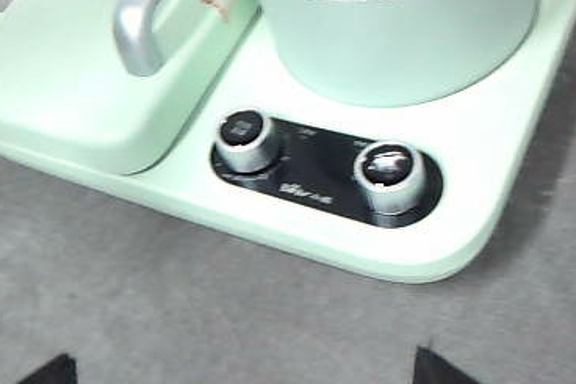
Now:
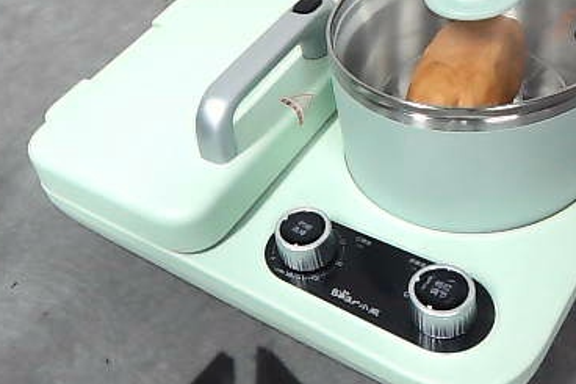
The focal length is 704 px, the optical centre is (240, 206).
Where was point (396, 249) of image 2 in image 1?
[339, 134]
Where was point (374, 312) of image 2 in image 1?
[326, 200]
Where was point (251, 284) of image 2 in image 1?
[201, 195]
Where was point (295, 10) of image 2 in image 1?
out of view
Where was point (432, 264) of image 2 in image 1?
[375, 142]
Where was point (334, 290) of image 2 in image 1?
[283, 186]
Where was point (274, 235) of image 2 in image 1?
[216, 141]
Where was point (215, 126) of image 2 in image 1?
[134, 36]
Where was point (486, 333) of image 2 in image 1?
[437, 200]
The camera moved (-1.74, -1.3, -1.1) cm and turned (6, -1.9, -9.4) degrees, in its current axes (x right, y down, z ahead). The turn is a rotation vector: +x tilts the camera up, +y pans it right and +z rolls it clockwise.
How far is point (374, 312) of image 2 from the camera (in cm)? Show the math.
Same point in image 1: (326, 200)
Lens distortion: small
Corrected for the turn = (326, 200) rotated by (-6, 1.9, 9.4) degrees = (344, 290)
Shift in x = 344 - 374 = -30 px
Pixels from centre = 344 - 240 = 104 px
Depth = (focal length * move right - pixels from centre * move ahead) / shift = (704 * (-1.74) - 104 * (-1.1)) / (-30) = (-1224.96 - (-114.4)) / (-30) = -1110.56 / (-30) = 37.0 cm
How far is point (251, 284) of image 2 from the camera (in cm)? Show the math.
Same point in image 1: (201, 195)
Lens distortion: small
Corrected for the turn = (201, 195) rotated by (-6, 1.9, 9.4) degrees = (220, 264)
Shift in x = 220 - 251 = -31 px
Pixels from centre = 220 - 240 = -20 px
Depth = (focal length * move right - pixels from centre * move ahead) / shift = (704 * (-1.74) - (-20) * (-1.1)) / (-31) = (-1224.96 - 22) / (-31) = -1246.96 / (-31) = 40.2 cm
